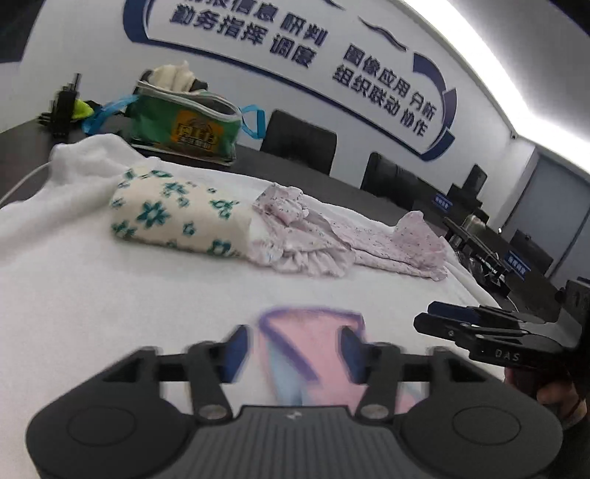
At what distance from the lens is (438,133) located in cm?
276.6

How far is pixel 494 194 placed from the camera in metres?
3.340

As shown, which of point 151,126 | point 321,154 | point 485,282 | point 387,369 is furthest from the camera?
point 321,154

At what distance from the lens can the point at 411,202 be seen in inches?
72.52

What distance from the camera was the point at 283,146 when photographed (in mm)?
1550

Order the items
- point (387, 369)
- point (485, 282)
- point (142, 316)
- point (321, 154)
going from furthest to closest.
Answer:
point (321, 154) > point (485, 282) > point (142, 316) > point (387, 369)

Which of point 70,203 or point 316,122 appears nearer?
point 70,203

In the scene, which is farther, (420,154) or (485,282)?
(420,154)

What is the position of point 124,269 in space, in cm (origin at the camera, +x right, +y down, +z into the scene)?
(-16.6, 0.2, 22.9)

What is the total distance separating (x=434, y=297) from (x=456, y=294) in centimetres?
13.0

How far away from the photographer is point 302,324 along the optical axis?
0.930 ft

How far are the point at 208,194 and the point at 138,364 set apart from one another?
274 millimetres

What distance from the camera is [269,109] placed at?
87.54 inches

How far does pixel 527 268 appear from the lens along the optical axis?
1.746m

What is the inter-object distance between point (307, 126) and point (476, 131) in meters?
2.910

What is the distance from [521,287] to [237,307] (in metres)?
2.470

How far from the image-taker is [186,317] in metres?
0.223

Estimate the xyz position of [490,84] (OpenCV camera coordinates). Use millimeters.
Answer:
(2578, -2414, 2298)

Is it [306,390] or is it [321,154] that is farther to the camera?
[321,154]

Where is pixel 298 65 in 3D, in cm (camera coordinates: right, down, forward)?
(3.0, -183.7, 201.2)

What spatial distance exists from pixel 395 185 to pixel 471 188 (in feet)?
8.663

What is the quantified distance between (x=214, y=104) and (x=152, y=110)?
14.8cm

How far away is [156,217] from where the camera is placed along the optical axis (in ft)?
0.831
